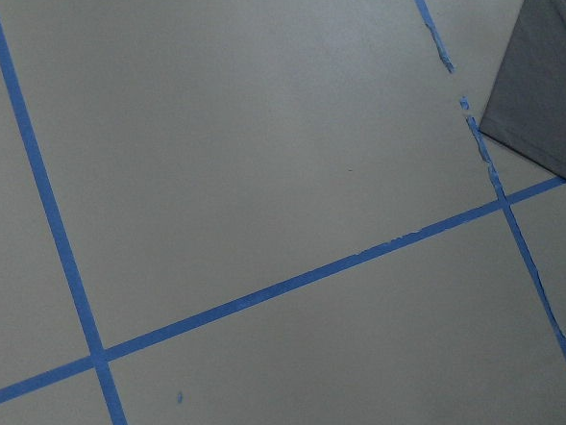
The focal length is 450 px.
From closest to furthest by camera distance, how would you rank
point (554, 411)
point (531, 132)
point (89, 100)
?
1. point (89, 100)
2. point (554, 411)
3. point (531, 132)

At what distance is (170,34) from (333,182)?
0.669 feet

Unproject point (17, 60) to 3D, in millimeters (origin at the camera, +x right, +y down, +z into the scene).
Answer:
(-228, -131, 385)

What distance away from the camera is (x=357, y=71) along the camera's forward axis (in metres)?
0.45

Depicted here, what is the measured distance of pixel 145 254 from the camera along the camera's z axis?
377 mm

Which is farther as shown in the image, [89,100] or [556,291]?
[556,291]

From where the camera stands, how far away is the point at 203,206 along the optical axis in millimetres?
394

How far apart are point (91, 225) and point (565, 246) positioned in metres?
0.46

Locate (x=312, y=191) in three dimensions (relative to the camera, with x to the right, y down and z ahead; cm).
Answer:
(2.8, -1.9, 41.6)

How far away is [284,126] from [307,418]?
0.857 ft

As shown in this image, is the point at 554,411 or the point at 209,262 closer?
the point at 209,262

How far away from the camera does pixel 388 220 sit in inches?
16.74

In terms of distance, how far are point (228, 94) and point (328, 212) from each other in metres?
0.14

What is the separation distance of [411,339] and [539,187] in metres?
0.21

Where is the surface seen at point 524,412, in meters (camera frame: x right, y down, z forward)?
(0.228, 0.189, 0.417)

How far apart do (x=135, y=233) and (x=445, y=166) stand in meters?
0.30

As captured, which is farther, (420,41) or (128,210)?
(420,41)

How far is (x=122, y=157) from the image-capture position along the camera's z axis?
15.25 inches

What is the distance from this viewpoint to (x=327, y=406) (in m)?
0.38

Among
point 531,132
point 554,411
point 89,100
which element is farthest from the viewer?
point 531,132

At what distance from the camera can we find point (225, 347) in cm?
37.6

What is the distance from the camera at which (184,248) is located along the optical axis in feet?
1.26

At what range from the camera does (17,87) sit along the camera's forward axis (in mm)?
381
